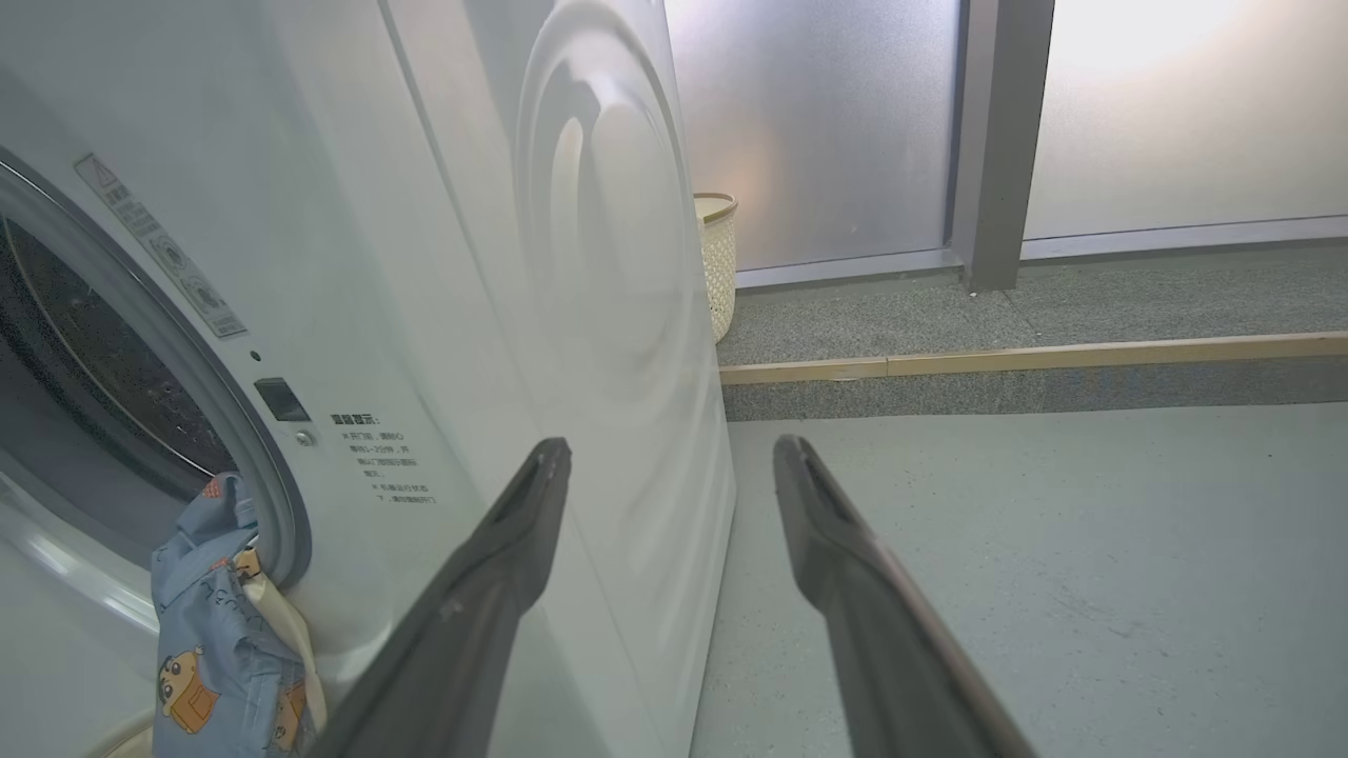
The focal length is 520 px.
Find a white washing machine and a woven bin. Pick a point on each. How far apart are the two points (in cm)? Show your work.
White washing machine: at (353, 266), depth ≈ 18.0 cm
Woven bin: at (713, 203), depth ≈ 91.1 cm
Gap across the image ≈ 32.7 cm
Depth gap = 91.1 − 18.0 = 73.1 cm
Straight-line distance = √(gap across the image² + depth gap²) = √(32.7² + 73.1²) = 80.1 cm
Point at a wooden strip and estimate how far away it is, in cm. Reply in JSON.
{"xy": [845, 370], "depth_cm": 91.7}
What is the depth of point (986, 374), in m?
0.858
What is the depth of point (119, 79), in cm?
16.3
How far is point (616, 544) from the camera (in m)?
0.367
